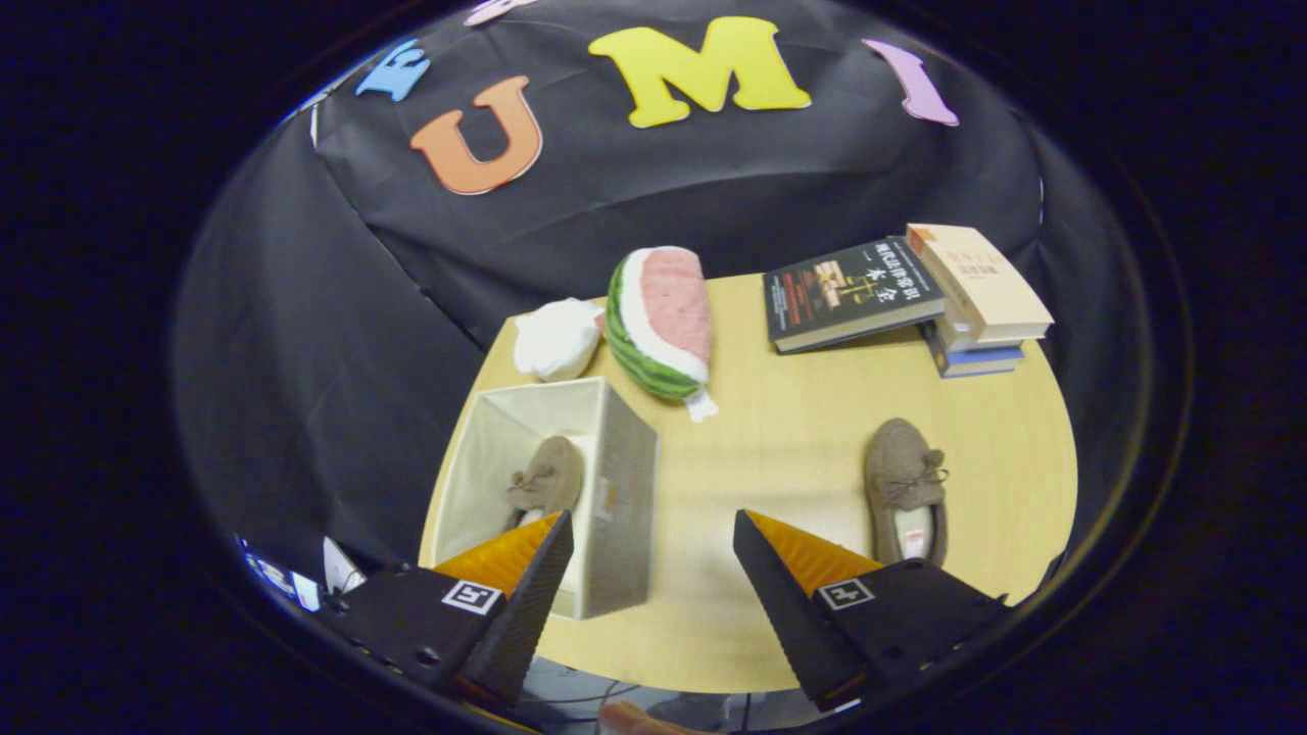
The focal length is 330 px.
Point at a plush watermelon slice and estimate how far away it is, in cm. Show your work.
Pixel: (659, 322)
Edges: (604, 323), (710, 323)
Span in pixels = 710 − 604 = 106 px
Actual span ≈ 14.6 cm
Depth = focal length × actual span / span in pixels = 330 × 14.6 / 106 = 45.5 cm
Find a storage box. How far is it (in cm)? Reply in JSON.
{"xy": [614, 480], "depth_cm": 30.9}
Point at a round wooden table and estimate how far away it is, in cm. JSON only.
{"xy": [776, 449], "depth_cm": 39.2}
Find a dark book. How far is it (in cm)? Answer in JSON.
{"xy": [848, 291], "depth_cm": 41.3}
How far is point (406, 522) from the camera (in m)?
0.698
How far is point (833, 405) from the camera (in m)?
0.400
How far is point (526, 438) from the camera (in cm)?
45.7
